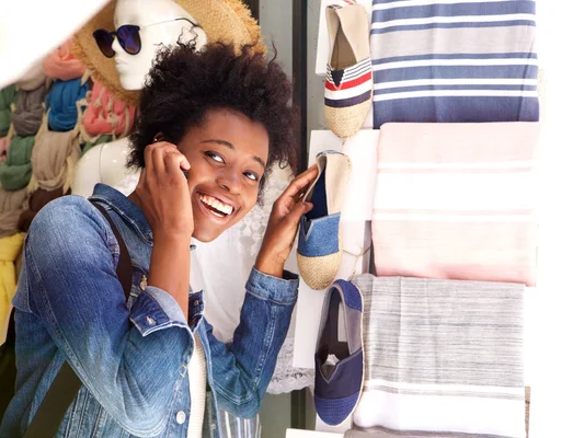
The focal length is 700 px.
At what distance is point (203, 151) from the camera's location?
1041 mm

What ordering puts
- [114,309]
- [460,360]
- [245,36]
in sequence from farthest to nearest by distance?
[245,36] > [460,360] > [114,309]

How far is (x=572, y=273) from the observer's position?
103 centimetres

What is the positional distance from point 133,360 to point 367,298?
0.41 m

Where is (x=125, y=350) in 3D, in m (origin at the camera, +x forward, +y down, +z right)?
(0.79, 0.15, -0.19)

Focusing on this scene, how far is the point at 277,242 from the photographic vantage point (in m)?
1.13

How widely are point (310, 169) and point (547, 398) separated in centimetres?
49

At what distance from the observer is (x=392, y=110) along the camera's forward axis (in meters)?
1.10

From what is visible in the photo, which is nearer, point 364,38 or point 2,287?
point 364,38

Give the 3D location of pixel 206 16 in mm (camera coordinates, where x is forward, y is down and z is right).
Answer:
(1286, -373, -158)

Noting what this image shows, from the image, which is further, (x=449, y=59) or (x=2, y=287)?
(x=2, y=287)

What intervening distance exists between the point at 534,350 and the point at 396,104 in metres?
0.42

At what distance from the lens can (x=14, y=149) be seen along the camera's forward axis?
1.55m

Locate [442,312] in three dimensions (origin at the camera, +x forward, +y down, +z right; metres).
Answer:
(1.02, 0.14, 0.22)

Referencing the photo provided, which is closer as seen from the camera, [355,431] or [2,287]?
[355,431]

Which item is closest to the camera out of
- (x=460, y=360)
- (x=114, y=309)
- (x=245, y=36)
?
(x=114, y=309)

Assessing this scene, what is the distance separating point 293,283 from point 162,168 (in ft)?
1.07

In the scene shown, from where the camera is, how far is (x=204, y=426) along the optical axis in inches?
40.5

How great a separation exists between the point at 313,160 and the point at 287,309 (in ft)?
0.81

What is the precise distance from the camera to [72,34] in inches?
55.9

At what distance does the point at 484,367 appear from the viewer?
1.00 meters

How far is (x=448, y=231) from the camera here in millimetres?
1034

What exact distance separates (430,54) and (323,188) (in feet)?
0.87
